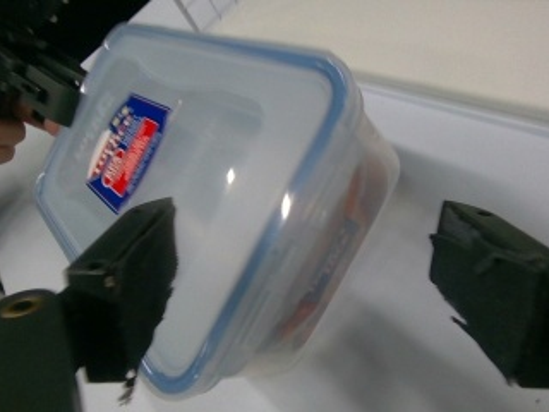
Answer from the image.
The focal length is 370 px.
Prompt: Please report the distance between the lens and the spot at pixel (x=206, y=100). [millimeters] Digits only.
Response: 171

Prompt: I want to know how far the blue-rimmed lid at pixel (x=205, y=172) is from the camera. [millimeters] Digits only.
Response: 158

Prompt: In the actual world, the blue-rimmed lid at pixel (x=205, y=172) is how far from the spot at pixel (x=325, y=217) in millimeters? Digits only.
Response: 58

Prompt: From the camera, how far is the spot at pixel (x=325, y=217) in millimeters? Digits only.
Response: 130

